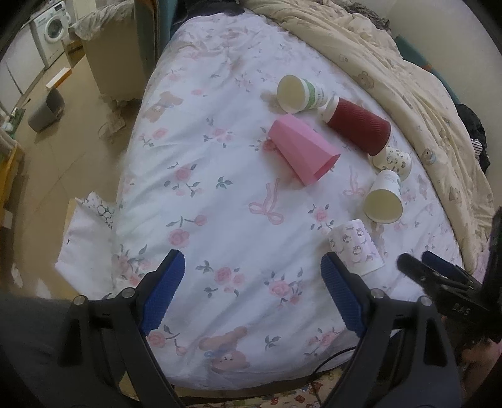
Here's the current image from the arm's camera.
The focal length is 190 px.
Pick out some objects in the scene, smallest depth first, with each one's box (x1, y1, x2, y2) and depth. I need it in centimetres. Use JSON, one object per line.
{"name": "white paper cup", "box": [328, 219, 384, 276], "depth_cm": 20.8}
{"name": "pink paper cup", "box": [269, 114, 341, 185], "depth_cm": 23.3}
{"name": "white paper cup", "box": [364, 169, 403, 223], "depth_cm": 25.9}
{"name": "white paper cup", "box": [277, 75, 328, 114], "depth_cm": 29.3}
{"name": "dark red paper cup", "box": [323, 95, 391, 156], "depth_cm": 29.3}
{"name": "white paper cup", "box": [372, 146, 412, 181], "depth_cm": 30.2}

